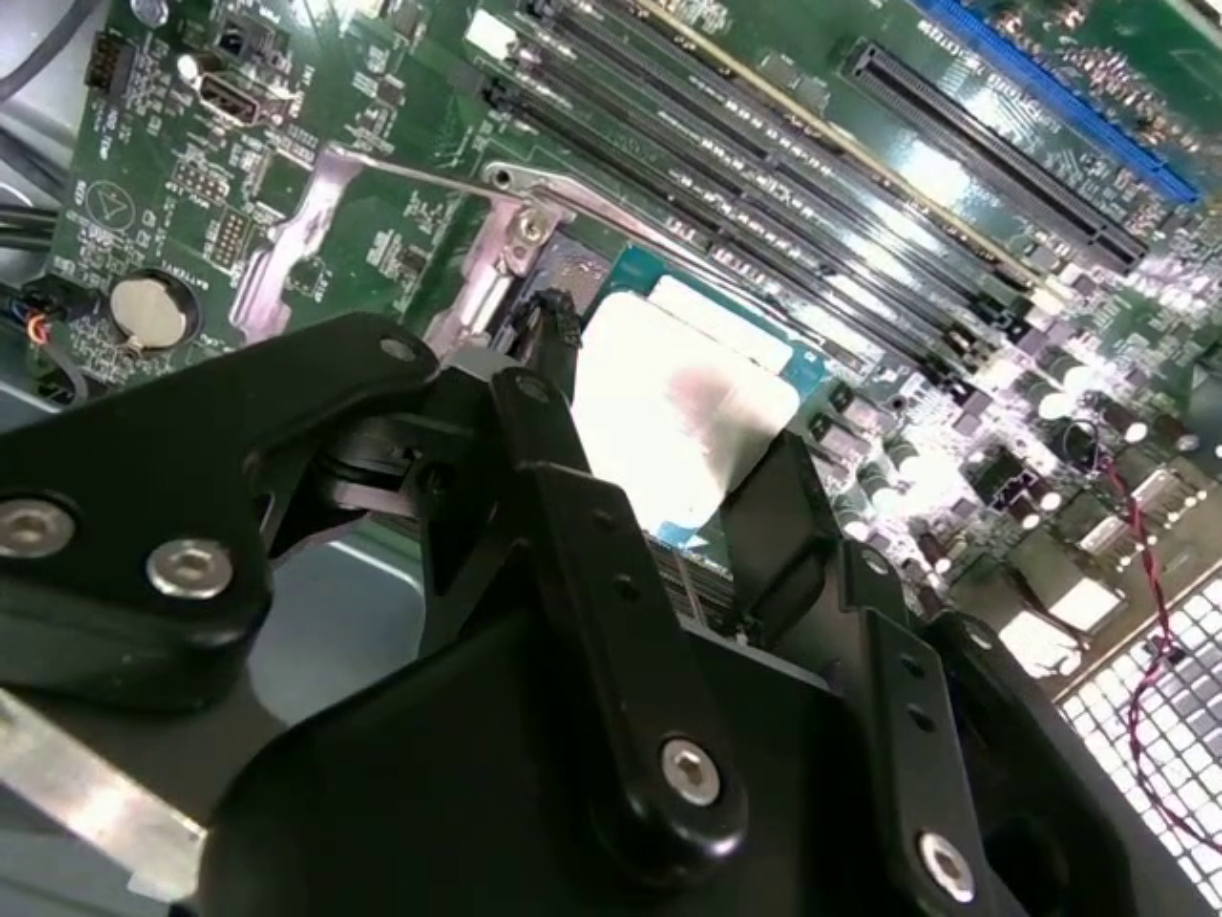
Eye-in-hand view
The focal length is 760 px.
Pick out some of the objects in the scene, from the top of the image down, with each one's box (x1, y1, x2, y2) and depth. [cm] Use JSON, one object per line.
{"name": "blue memory slot", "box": [909, 0, 1201, 204], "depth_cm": 17.8}
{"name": "green motherboard", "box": [52, 0, 1222, 497], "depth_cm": 19.0}
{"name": "black memory slot", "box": [600, 2, 1029, 292], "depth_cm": 17.2}
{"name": "black memory slot", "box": [546, 21, 947, 334], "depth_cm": 17.9}
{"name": "black memory slot", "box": [846, 42, 1148, 273], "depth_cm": 17.8}
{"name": "black memory slot", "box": [542, 61, 947, 336], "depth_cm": 18.8}
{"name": "black memory slot", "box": [491, 92, 924, 367], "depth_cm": 18.8}
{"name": "red wire", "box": [27, 313, 50, 346], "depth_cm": 19.1}
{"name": "black cable", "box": [38, 342, 90, 405], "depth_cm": 19.4}
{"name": "white metal grille", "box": [1062, 577, 1222, 913], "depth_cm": 29.4}

